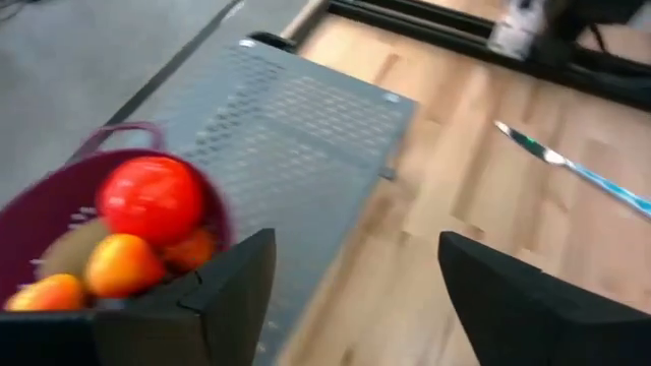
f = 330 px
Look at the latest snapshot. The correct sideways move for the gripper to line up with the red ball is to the left.
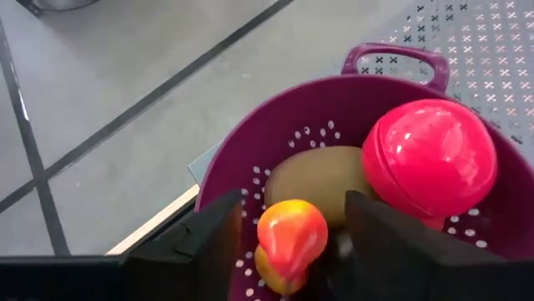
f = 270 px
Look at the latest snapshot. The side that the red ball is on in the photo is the right.
